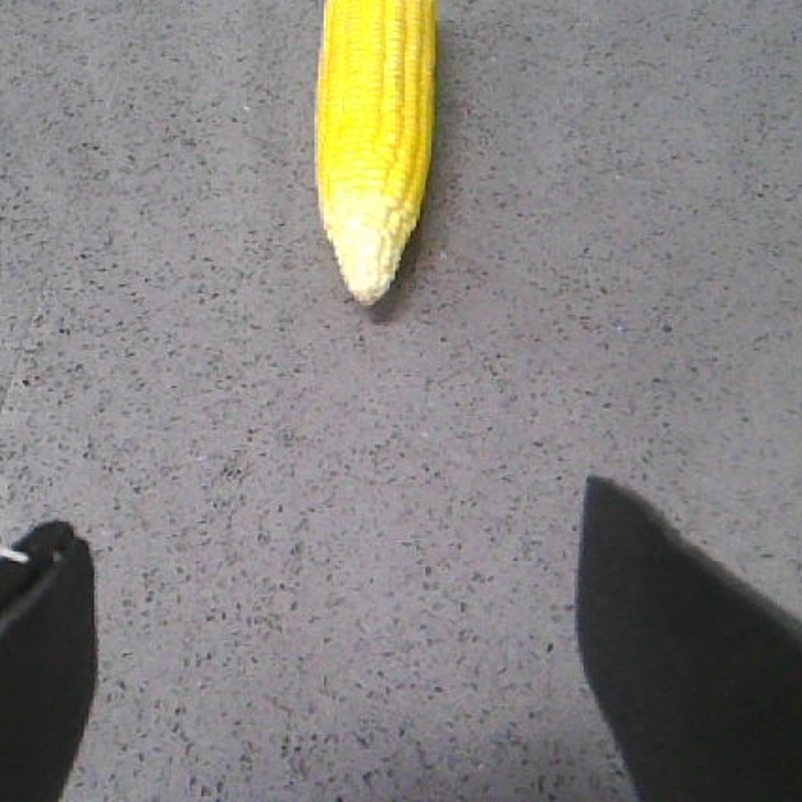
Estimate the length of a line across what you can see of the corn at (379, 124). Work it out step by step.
Actual size ≈ 4.5 cm
Edge pixels: (317, 122), (432, 127)
Size in pixels = sqrt((432 - 317)^2 + (127 - 122)^2) = 115 px
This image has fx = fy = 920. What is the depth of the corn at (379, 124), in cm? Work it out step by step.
Depth = focal length * actual size / size in pixels = 920 * 4.5 / 115 = 36.0 cm
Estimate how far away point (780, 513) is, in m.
0.299
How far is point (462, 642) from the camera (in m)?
0.275
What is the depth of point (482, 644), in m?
0.274
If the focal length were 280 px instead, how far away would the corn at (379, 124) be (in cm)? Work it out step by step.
Depth = focal length * actual size / size in pixels = 280 * 4.5 / 115 = 11.0 cm
